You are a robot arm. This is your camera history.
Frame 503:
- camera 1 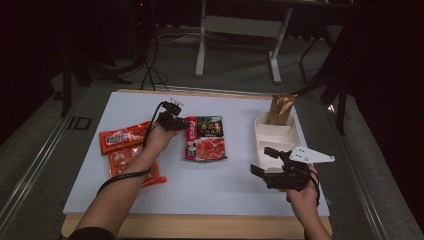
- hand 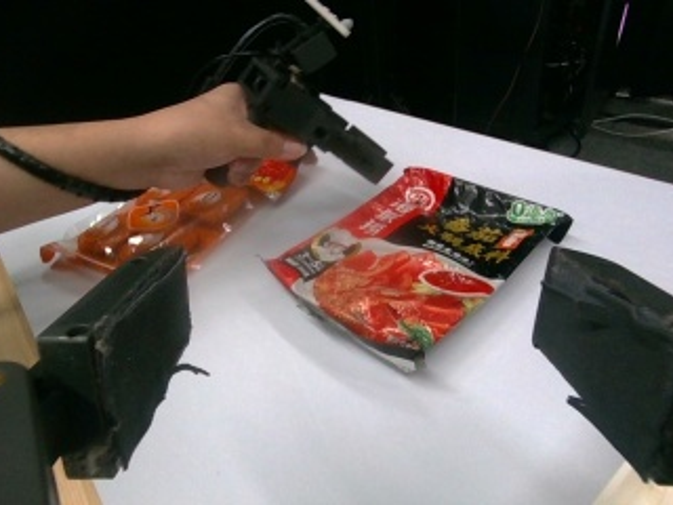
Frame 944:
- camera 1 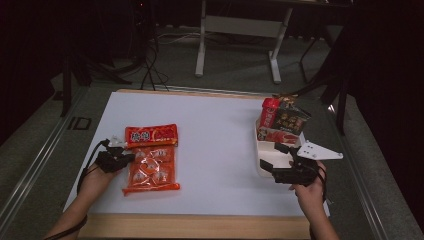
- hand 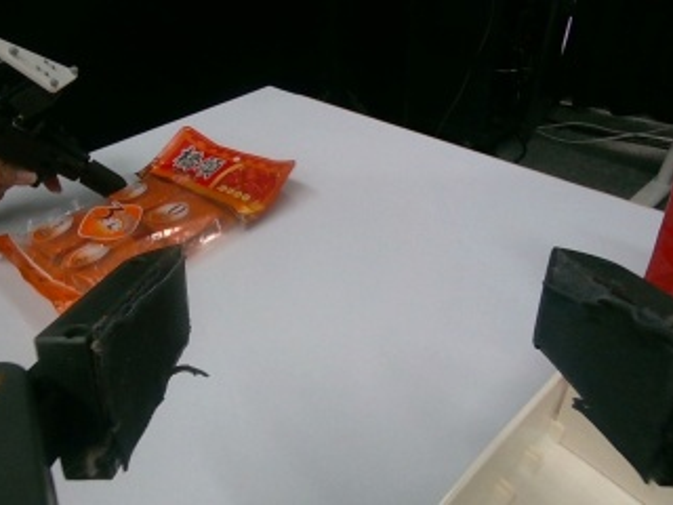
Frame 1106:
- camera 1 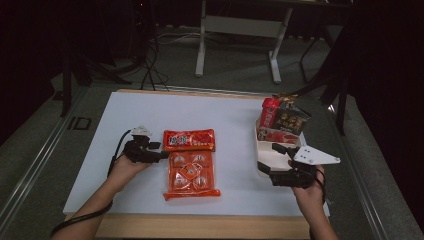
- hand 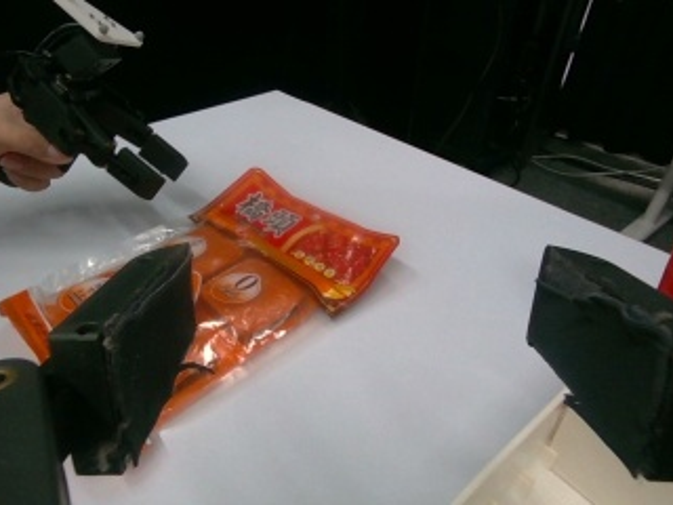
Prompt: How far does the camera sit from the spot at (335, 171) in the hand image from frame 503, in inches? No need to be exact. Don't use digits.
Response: Twenty-one inches.

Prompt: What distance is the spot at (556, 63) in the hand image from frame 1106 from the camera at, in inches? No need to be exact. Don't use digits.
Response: Fifty-eight inches.

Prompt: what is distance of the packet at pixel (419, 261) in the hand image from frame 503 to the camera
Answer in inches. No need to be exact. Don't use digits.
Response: Thirteen inches.

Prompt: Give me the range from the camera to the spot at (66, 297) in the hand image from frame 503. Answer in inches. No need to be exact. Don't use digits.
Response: Sixteen inches.

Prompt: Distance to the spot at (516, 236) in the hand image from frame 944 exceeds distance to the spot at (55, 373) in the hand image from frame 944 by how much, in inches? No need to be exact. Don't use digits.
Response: Thirteen inches.

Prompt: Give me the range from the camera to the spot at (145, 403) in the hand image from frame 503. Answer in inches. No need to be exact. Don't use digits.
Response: Three inches.

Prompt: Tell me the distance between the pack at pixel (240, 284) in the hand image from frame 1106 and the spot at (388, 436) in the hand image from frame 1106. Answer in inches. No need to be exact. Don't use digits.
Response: Six inches.

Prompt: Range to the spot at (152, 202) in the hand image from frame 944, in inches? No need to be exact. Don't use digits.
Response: Eighteen inches.

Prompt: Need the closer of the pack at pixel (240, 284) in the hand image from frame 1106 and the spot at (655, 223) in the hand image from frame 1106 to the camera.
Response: The pack at pixel (240, 284) in the hand image from frame 1106.

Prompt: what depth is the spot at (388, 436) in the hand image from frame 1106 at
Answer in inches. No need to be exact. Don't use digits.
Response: Ten inches.

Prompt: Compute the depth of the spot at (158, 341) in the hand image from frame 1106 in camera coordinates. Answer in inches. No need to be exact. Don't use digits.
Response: Three inches.

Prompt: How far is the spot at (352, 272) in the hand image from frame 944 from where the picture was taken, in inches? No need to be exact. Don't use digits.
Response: Fifteen inches.

